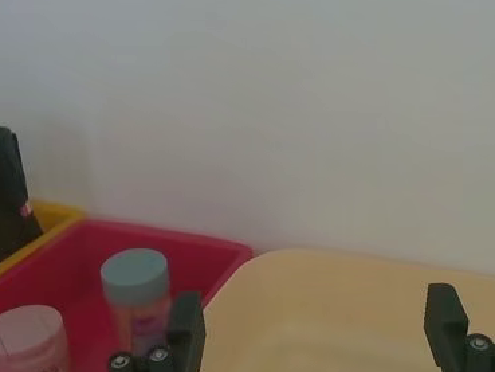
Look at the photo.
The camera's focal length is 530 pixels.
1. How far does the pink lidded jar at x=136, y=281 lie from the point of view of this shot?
0.376 m.
